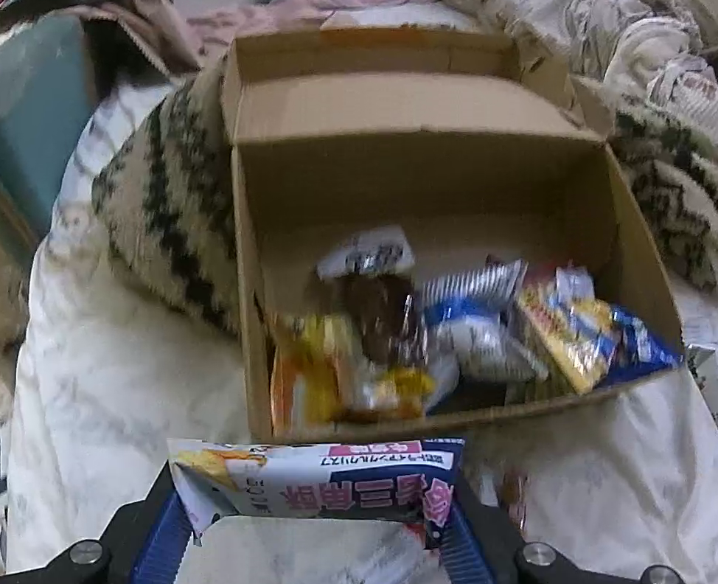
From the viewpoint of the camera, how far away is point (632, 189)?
393mm

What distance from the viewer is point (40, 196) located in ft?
1.439

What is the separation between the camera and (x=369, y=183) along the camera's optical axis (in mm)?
329

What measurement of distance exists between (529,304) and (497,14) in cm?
96.7

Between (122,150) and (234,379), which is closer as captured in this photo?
(234,379)

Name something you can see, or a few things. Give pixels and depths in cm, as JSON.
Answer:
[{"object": "box", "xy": [455, 186], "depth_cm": 34.8}, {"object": "blue-white snack pack", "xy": [308, 477], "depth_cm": 9.5}]

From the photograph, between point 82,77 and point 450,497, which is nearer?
point 450,497

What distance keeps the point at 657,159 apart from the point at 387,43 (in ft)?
0.953

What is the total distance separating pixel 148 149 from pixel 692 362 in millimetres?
520

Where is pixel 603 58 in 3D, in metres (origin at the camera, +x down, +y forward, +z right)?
(-0.402, 0.613, 0.417)

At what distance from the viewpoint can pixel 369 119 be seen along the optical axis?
29.6cm

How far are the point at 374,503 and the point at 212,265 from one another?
0.841ft

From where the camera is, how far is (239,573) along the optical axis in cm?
22.5

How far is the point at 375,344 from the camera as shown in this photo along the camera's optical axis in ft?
0.875

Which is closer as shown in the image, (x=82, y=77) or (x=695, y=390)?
(x=695, y=390)

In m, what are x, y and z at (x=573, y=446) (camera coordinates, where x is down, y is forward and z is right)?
(0.105, 0.288, 0.157)

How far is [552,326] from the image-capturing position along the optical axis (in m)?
0.261

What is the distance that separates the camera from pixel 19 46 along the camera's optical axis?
1.307 feet
